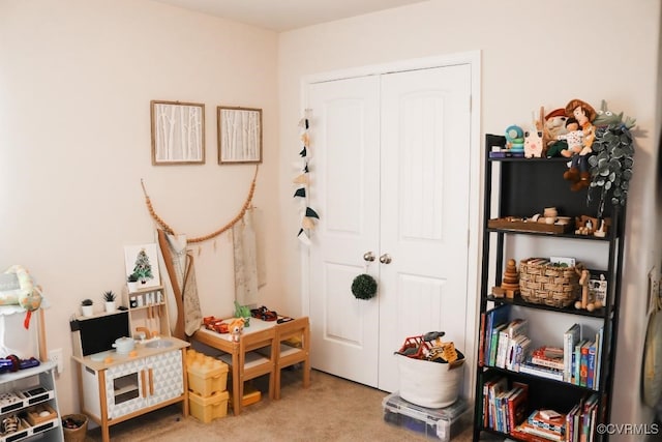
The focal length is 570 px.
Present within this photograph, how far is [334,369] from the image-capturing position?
398 centimetres

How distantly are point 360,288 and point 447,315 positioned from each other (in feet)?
1.88

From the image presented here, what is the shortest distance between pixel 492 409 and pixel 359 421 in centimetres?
78

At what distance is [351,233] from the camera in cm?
380

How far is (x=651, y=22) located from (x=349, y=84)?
1.75m

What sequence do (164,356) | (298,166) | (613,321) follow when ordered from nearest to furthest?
(613,321) < (164,356) < (298,166)

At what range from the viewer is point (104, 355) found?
122 inches

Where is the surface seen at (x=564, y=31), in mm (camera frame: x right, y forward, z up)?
(1148, 2816, 932)

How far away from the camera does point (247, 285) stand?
398 centimetres

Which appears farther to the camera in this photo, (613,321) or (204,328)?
(204,328)

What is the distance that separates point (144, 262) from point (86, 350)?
1.90ft

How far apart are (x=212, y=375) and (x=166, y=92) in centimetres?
169

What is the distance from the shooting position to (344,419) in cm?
332

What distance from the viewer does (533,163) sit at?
292cm

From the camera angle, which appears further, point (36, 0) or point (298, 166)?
point (298, 166)

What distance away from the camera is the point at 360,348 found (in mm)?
3812

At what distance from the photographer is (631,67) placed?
2631 millimetres

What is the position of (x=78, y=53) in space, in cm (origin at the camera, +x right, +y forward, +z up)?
(-135, 305, 89)

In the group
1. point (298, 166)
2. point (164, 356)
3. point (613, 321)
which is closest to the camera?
point (613, 321)

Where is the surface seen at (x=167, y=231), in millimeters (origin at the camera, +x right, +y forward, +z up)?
(-1001, 3494, -63)

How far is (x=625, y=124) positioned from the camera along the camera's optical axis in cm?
253

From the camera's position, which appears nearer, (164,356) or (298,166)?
(164,356)

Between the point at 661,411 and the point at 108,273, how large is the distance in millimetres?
3148
